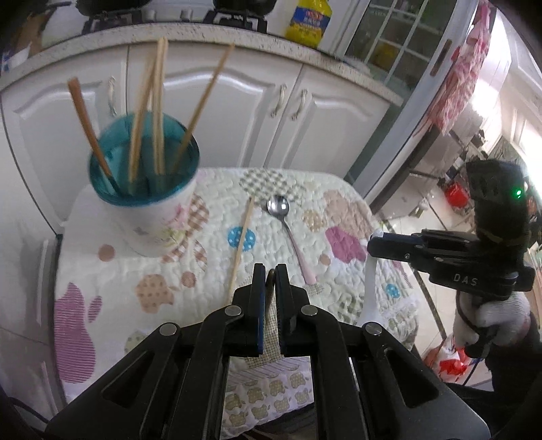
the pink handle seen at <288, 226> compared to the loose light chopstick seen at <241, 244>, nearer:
the loose light chopstick
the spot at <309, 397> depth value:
17.7cm
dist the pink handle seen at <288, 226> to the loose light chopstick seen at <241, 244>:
8.8cm
